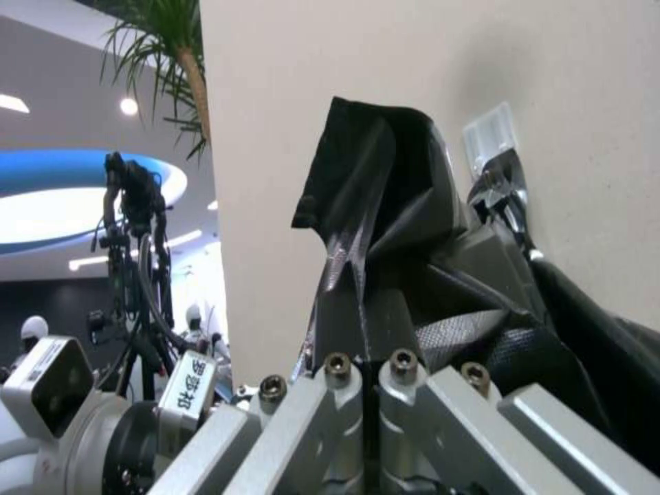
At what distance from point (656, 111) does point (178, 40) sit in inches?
52.06

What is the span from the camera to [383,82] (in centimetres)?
41.1

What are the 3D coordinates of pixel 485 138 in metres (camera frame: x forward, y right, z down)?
(0.318, 0.149, -0.081)

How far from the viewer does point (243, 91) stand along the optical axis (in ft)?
2.170

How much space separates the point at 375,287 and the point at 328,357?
4.5 cm

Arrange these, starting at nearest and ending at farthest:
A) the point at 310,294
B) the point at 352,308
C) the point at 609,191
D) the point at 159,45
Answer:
1. the point at 352,308
2. the point at 609,191
3. the point at 310,294
4. the point at 159,45

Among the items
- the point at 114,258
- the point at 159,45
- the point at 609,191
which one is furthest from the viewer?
the point at 159,45

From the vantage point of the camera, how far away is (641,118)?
0.792 feet

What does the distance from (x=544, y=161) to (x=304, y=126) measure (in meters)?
0.339

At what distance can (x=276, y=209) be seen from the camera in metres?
0.574

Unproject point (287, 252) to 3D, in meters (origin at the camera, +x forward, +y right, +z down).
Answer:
(0.549, -0.069, 0.003)

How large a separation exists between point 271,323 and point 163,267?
748mm

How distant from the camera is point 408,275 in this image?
0.477 feet

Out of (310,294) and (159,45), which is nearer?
(310,294)

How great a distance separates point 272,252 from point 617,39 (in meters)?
0.473

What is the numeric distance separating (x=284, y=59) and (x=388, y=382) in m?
0.548

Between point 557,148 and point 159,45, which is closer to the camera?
point 557,148

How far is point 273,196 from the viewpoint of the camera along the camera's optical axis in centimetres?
58.3

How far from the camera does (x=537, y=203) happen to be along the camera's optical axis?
11.48 inches

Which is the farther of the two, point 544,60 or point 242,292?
point 242,292

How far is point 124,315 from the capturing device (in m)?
0.940

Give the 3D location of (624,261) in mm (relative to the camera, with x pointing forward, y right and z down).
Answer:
(250, 224, 6)

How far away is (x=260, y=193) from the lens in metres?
0.612
